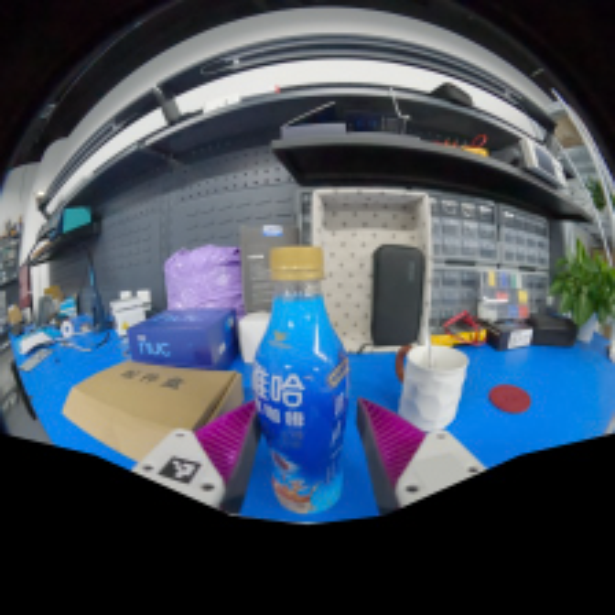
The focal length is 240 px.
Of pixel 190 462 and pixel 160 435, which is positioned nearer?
pixel 190 462

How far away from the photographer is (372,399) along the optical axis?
34.1cm

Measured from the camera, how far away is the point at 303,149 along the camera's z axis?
420 mm

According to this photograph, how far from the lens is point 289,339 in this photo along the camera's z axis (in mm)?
121

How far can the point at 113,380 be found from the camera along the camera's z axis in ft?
0.802

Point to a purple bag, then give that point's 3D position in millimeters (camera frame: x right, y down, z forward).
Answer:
[204,278], at (-253, -66, 540)

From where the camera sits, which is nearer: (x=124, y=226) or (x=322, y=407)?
(x=322, y=407)

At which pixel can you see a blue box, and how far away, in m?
(182,339), 0.375 m

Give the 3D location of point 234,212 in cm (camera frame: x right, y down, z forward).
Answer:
(-25.3, -31.8, 74.8)

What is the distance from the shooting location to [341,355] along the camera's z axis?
0.427 ft

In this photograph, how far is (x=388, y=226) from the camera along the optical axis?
521 millimetres

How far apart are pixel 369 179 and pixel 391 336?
48.8 centimetres

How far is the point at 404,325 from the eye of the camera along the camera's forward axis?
19.39 inches

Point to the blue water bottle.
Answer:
[300,407]

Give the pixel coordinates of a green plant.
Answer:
(583, 286)

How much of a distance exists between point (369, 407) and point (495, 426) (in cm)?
25.7

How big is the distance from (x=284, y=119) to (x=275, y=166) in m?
0.172

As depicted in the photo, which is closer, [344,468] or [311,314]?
[311,314]

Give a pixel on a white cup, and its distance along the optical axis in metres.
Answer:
[432, 383], 0.232 metres

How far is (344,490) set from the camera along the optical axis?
0.596ft

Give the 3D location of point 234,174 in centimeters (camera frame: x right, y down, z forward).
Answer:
(-25.9, -45.9, 71.6)

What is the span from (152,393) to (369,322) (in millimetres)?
485

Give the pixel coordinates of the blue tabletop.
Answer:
[536,399]
